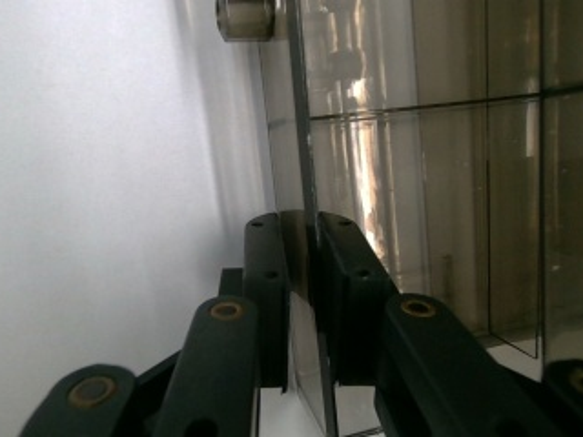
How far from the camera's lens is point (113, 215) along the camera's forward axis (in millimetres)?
98

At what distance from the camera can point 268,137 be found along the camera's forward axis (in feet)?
0.352

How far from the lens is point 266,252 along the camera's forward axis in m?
0.079

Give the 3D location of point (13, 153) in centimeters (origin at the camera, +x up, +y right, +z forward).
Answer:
(1.5, -6.6, 8.9)

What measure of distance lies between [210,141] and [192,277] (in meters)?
0.037

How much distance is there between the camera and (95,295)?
100mm

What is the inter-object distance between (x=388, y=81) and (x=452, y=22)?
0.083 ft

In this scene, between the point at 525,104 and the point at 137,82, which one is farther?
the point at 525,104

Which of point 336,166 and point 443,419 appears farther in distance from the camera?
point 336,166

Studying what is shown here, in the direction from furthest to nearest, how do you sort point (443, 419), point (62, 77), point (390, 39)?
point (390, 39), point (62, 77), point (443, 419)

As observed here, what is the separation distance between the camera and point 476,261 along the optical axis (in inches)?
5.20

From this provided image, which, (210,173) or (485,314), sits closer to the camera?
(210,173)

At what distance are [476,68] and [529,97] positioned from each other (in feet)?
0.073

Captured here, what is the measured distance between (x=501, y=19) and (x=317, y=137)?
6.7cm

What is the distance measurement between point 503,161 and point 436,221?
2.9 cm

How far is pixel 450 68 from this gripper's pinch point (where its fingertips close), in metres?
0.068

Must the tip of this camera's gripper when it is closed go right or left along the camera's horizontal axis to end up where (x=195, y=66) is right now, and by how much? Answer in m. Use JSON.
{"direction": "left", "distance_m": 0.025}

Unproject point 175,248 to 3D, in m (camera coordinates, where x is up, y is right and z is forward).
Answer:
(-0.008, -0.031, 0.104)

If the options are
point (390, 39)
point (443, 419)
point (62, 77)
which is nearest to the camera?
point (443, 419)

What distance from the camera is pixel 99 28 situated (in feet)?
0.296

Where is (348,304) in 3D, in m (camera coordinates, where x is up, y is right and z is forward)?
(-0.016, 0.010, 0.073)

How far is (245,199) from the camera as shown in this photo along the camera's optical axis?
108 millimetres

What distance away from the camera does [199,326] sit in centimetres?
6.1

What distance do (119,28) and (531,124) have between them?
4.86 inches

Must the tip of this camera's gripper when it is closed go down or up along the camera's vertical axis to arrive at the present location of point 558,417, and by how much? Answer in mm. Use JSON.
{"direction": "down", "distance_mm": 20}

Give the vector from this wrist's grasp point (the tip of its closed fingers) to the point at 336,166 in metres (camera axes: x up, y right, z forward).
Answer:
(0.021, 0.012, 0.002)

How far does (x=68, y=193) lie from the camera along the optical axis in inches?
3.70
